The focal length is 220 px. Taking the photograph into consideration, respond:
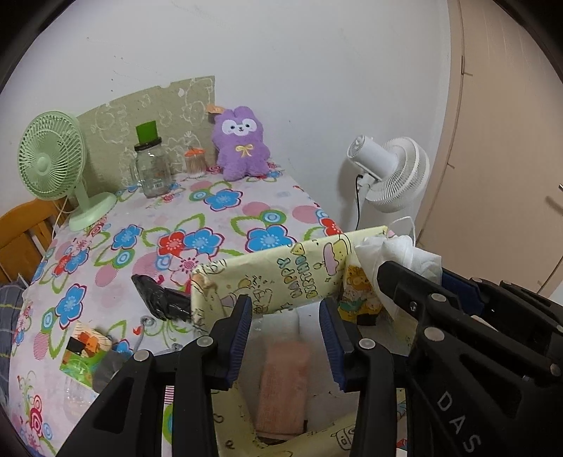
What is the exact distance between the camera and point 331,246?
0.638ft

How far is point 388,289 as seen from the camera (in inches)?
4.23

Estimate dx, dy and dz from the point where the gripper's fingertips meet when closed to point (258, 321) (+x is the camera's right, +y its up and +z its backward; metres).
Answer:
(-0.025, -0.043, -0.081)

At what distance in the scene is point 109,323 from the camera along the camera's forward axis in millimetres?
209

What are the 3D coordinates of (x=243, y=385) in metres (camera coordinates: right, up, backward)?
(-0.038, -0.130, -0.169)

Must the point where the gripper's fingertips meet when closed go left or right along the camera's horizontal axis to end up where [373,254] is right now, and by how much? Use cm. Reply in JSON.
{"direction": "right", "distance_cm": 5.6}

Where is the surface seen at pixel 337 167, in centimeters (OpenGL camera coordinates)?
(20.8, 30.1, -78.0)

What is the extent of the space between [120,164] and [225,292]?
59.9 cm

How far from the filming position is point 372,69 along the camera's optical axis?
539mm

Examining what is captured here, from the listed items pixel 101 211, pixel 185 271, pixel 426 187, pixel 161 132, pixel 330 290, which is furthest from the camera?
pixel 426 187

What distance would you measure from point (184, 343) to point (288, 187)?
392 millimetres

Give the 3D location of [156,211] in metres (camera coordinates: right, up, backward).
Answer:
(-0.279, 0.075, -0.411)

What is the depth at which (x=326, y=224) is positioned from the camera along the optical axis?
37.7 centimetres

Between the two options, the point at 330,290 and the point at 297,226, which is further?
the point at 297,226

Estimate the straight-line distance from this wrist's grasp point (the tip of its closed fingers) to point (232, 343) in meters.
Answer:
0.058

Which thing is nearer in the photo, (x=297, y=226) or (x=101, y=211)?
(x=297, y=226)

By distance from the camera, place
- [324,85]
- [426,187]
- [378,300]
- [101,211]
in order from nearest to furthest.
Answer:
1. [378,300]
2. [101,211]
3. [324,85]
4. [426,187]

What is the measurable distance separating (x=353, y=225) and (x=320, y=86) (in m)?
0.658

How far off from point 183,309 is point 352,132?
2.572ft

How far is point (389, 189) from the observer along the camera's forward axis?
618 millimetres

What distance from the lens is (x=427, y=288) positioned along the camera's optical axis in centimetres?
8.3

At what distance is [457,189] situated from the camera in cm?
78.7

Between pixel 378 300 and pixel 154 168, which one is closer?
pixel 378 300

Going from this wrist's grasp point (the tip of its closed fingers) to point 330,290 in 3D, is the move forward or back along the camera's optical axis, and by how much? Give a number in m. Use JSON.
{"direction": "forward", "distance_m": 0.098}

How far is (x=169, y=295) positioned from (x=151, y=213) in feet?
0.961

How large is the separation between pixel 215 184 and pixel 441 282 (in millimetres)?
509

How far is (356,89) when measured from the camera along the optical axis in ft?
1.919
